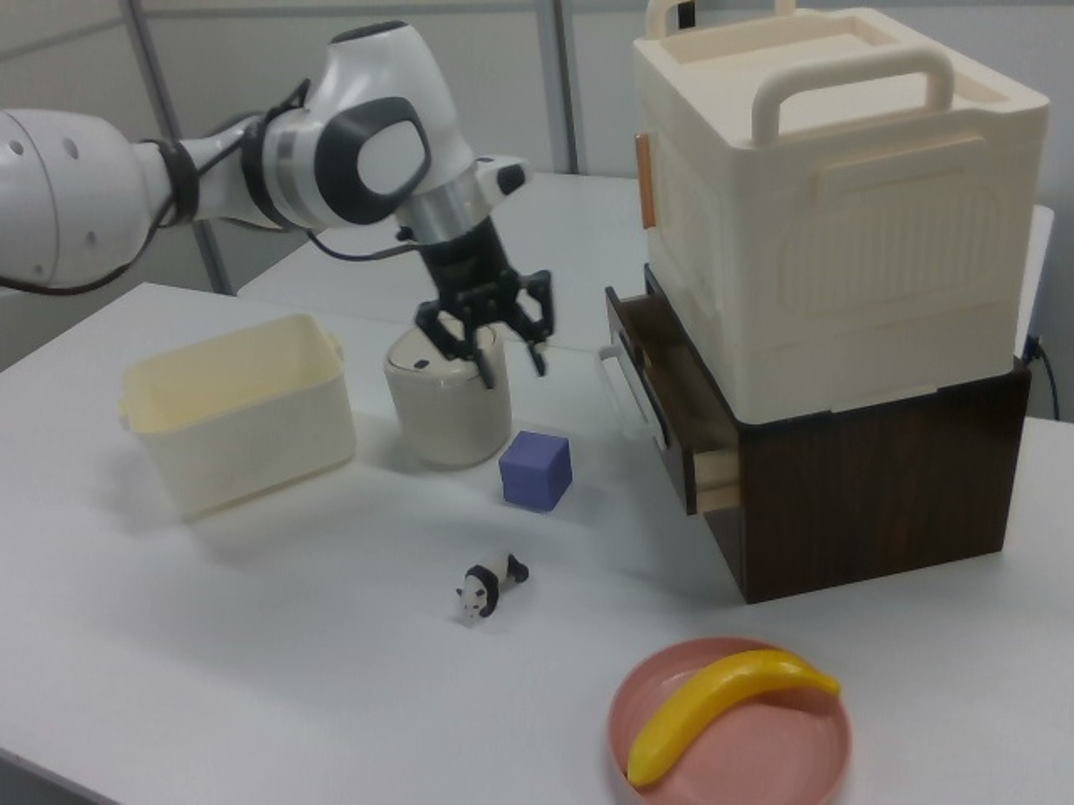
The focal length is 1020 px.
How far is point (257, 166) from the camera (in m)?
0.81
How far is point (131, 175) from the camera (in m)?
0.63
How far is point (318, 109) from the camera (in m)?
0.79
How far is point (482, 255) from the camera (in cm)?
91.2
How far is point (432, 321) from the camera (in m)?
0.98
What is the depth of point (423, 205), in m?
0.87
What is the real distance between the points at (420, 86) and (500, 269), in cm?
18.2
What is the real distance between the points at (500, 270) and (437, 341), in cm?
10.5
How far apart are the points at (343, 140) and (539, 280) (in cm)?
24.6
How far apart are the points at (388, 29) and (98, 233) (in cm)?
31.1
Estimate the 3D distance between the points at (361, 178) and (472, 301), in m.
0.21
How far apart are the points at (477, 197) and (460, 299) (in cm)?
11.1
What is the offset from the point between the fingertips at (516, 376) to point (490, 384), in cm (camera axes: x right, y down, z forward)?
-2.5, 0.8, -0.3
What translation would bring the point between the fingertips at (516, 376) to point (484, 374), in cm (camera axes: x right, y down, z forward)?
-3.1, -0.1, -1.2
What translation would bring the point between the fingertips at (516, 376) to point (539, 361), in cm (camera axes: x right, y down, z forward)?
2.3, -1.4, -2.3
